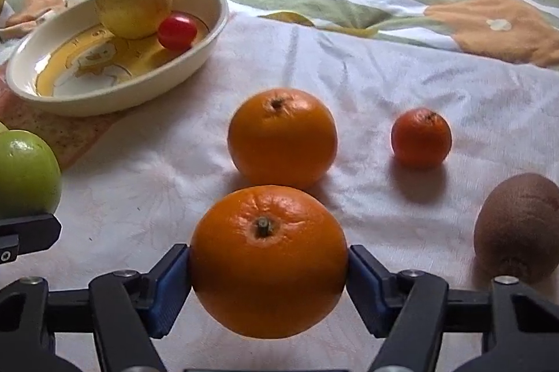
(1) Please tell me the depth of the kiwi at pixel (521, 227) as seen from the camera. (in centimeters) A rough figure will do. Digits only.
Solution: 17
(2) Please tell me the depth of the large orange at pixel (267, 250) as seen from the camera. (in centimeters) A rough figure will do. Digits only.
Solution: 12
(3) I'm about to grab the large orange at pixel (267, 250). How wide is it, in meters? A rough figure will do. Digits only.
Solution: 0.05
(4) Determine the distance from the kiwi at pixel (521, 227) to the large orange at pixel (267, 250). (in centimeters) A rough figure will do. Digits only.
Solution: 13
